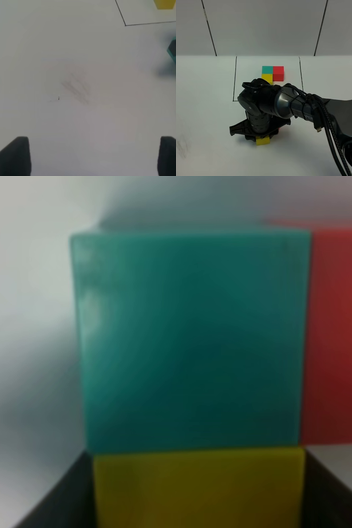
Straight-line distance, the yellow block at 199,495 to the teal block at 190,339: 4 cm.
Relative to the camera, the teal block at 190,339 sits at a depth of 9 cm.
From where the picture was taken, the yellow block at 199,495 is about 10 cm away.
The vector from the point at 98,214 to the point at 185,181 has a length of 3 cm.
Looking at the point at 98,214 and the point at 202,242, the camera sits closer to the point at 202,242.
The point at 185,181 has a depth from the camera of 11 cm.
